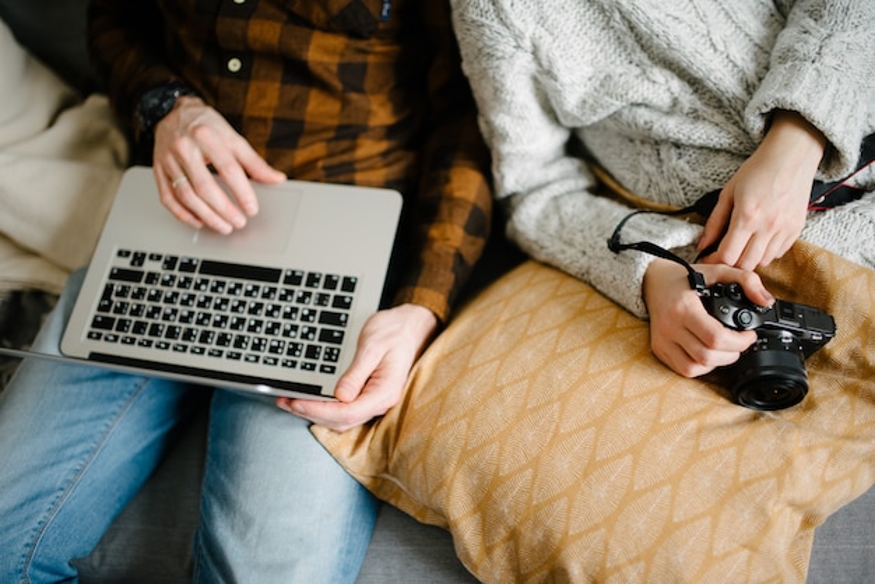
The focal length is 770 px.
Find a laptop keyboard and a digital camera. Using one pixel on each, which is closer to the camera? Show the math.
Laptop keyboard: at (225, 309), depth: about 80.2 cm
Digital camera: at (770, 347), depth: about 65.9 cm
Compare the depths: 65.9 < 80.2
Closer: digital camera
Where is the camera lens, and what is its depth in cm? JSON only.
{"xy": [770, 375], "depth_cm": 64.9}
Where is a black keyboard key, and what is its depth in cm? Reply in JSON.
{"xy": [239, 271], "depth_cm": 81.5}
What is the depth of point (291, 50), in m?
0.85
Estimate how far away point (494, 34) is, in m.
0.75
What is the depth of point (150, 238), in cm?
85.3
